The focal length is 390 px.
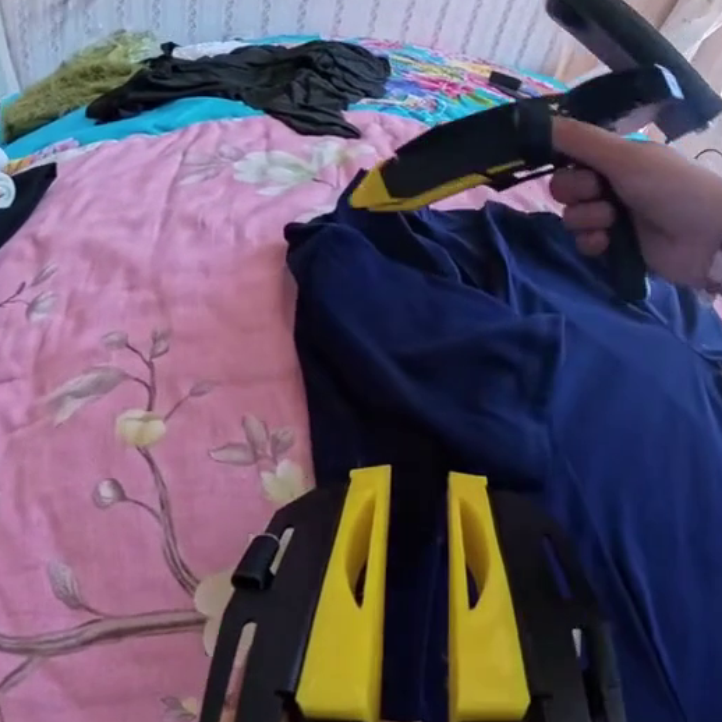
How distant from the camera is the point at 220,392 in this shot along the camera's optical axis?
25.3 cm

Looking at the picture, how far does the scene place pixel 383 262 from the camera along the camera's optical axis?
338 mm

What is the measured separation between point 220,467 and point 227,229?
0.257 m

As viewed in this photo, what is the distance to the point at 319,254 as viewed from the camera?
33.2cm

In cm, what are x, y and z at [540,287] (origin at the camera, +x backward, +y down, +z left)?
(-37.3, -8.1, -17.6)

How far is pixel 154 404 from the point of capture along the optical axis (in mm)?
242

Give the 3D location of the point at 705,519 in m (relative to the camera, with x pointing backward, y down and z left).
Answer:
(-0.219, 0.113, -0.283)

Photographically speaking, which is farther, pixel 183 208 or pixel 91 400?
pixel 183 208

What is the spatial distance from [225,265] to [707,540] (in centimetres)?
47.0

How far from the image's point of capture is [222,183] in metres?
0.446

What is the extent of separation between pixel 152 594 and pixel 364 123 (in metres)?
0.710

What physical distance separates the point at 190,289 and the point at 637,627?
0.417 m

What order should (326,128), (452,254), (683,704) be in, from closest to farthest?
(683,704), (452,254), (326,128)

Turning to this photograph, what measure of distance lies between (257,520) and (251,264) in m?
0.230

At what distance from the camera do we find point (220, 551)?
185 mm

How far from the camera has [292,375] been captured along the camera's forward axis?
0.270 m

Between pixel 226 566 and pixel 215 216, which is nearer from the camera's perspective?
pixel 226 566

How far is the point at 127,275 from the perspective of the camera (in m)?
0.327

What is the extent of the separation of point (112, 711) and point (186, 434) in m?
0.164

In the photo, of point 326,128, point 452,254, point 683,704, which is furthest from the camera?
point 326,128

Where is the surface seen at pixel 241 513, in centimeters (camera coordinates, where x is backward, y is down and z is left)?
(-20.0, 8.0, 6.8)

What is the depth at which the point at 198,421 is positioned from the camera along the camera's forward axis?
236 mm

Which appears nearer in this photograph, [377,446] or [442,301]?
[377,446]
